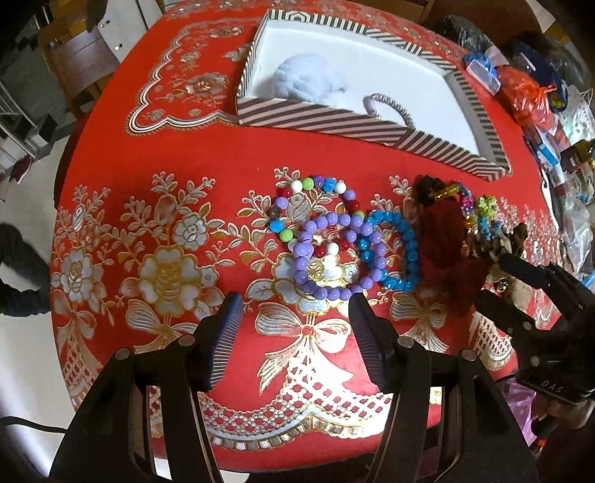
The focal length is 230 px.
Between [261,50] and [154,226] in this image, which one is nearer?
[154,226]

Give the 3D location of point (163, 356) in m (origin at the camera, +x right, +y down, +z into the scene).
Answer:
(-0.046, 0.040, 0.064)

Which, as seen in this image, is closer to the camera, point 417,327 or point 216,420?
point 216,420

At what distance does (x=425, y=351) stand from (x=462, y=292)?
0.513 feet

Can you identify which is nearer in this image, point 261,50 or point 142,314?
point 142,314

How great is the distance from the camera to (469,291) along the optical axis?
6.76 inches

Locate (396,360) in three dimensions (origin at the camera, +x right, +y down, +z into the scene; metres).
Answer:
(0.036, 0.042, 0.069)

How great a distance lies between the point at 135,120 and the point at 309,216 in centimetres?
19.9

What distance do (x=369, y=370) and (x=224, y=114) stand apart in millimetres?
216

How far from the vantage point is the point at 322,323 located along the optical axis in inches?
6.02

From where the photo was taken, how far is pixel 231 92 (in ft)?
0.606

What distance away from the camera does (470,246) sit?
189mm

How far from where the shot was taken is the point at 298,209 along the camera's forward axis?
167mm

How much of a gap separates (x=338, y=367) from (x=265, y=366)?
53mm

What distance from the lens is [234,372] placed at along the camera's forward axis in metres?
0.136

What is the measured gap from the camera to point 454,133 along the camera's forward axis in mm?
223

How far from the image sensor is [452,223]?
0.538 feet

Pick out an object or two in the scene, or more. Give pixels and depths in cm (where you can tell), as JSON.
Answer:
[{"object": "striped tray", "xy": [334, 123], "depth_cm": 16.9}, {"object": "pale blue scrunchie", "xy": [309, 80], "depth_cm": 14.1}, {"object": "thin hair tie", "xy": [390, 104]}, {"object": "purple bead bracelet", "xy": [334, 256]}, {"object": "dark red scrunchie", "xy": [446, 252], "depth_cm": 16.6}]
